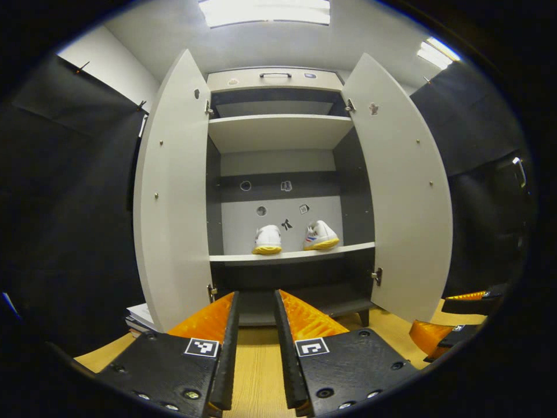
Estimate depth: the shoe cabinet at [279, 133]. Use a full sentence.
The z-distance from the camera to the shoe cabinet at [279, 133] is 588 mm.
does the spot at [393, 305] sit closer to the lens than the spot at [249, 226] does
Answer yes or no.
Yes.
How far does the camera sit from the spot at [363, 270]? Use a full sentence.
From the viewpoint of this photo, the spot at [363, 270] is 501 mm away.
